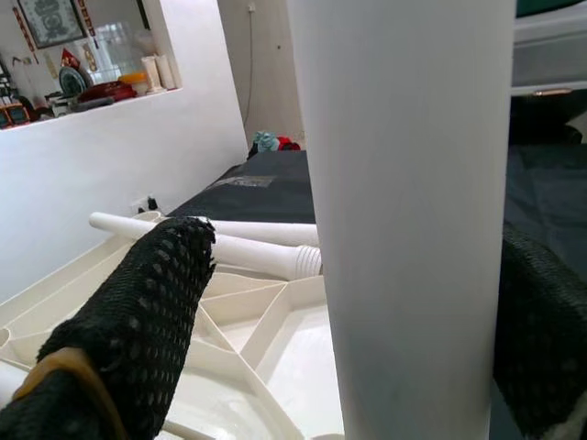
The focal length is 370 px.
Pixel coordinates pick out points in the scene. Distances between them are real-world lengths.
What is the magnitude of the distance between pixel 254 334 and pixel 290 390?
0.06 meters

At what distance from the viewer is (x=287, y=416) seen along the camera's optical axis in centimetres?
24.1

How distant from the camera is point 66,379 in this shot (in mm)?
53

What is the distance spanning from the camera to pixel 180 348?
0.242ft

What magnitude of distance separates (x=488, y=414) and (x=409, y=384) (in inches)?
0.86

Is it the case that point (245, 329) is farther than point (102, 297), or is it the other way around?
point (245, 329)

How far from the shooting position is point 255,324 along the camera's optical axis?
353mm

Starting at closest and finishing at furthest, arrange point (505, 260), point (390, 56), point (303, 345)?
point (390, 56), point (505, 260), point (303, 345)

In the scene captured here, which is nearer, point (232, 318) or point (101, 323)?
point (101, 323)

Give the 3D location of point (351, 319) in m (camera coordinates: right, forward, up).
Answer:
(0.011, 0.069, -0.019)

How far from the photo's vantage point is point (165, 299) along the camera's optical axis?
0.227 feet

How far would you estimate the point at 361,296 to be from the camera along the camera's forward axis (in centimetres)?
6.5

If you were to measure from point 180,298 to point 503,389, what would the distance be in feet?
0.21

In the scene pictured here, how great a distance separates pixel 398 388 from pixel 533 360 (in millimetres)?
23

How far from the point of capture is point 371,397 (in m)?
0.07

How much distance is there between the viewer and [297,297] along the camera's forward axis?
0.37m

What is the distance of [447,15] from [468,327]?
0.160ft

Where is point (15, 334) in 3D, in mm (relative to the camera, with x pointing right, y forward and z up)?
(-281, 381, -119)

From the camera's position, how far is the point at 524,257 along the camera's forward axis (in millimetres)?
69

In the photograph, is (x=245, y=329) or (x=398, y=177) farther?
(x=245, y=329)

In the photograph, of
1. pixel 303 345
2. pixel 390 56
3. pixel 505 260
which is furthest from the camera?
pixel 303 345

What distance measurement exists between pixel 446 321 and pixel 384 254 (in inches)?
0.62

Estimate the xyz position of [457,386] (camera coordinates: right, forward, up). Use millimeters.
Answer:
(30, 68, -31)
